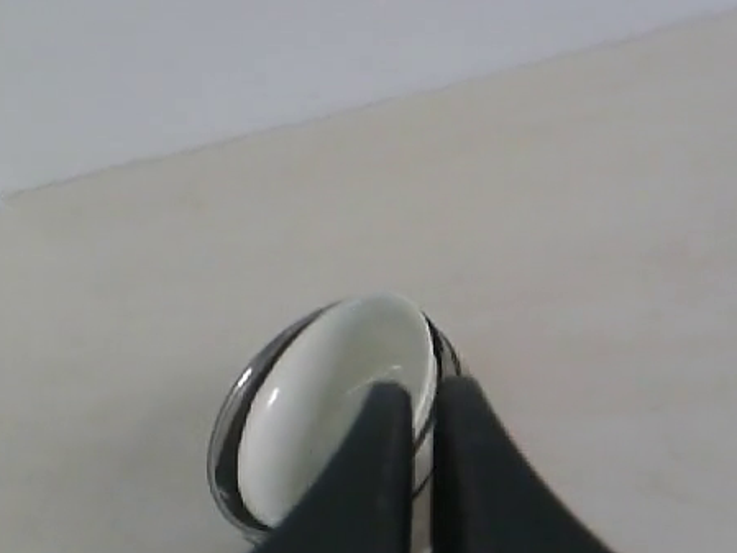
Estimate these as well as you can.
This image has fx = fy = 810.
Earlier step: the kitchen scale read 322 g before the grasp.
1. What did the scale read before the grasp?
322 g
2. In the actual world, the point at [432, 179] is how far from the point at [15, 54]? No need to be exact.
51 cm
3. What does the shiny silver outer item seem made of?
Shiny metal
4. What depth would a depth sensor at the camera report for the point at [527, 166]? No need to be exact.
60 cm
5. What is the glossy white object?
Bowl
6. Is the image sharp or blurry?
Somewhat blurry
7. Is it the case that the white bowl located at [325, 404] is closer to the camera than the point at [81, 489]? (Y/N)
Y
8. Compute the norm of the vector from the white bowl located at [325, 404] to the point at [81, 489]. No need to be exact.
23 cm
